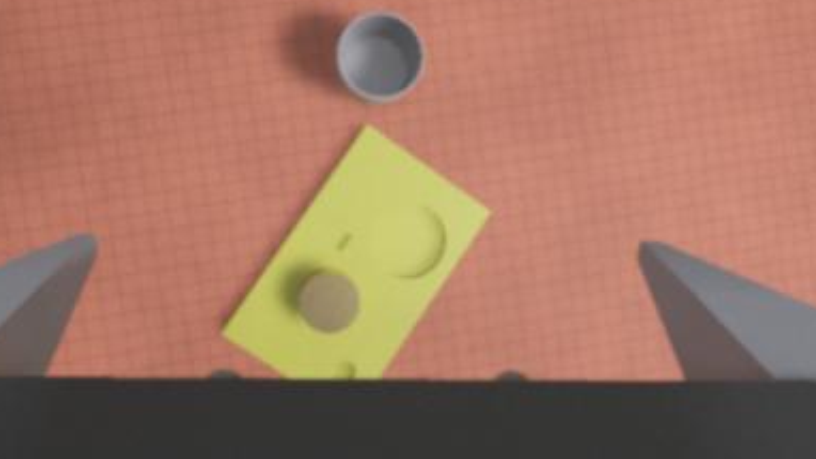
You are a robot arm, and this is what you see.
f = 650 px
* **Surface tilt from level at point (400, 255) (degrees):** 0
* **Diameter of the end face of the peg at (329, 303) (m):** 0.04
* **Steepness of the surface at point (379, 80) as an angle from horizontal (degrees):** 0
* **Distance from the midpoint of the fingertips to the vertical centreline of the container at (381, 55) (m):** 0.09
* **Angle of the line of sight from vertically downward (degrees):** 10
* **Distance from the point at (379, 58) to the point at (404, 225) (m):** 0.11
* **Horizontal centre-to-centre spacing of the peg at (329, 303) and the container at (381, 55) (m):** 0.15
